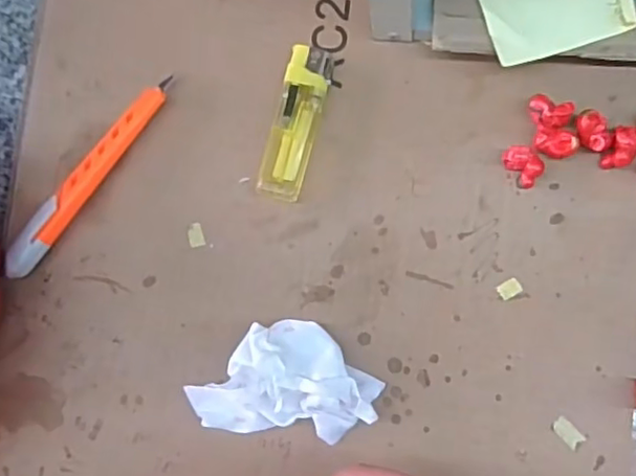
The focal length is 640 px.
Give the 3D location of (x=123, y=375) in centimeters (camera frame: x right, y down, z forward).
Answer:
(-10.0, 7.1, 32.6)

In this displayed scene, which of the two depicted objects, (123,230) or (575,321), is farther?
(123,230)

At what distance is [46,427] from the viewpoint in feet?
1.065

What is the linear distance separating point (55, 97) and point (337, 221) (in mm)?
170

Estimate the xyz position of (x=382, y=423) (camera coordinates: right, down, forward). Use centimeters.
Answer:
(3.2, 9.1, 30.3)

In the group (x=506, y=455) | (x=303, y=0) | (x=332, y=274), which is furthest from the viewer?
(x=303, y=0)

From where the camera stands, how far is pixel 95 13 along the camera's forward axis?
0.373 meters

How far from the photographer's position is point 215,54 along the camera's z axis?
0.359 metres

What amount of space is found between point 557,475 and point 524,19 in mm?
220

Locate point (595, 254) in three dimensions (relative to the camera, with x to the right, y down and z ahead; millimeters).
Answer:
(136, 9, 307)

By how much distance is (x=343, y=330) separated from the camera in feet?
1.036

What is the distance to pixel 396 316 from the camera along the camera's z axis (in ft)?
1.034

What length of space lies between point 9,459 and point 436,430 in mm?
217

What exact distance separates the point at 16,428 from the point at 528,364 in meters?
0.261

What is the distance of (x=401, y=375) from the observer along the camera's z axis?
1.008 feet

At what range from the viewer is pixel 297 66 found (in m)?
0.342

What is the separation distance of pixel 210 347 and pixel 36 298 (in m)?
0.097

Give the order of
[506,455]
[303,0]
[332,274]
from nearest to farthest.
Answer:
[506,455], [332,274], [303,0]

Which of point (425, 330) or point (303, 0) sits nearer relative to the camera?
point (425, 330)

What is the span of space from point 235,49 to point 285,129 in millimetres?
57

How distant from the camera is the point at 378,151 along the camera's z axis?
0.335 m

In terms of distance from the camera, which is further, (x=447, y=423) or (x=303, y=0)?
(x=303, y=0)

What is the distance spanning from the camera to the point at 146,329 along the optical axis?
329 mm
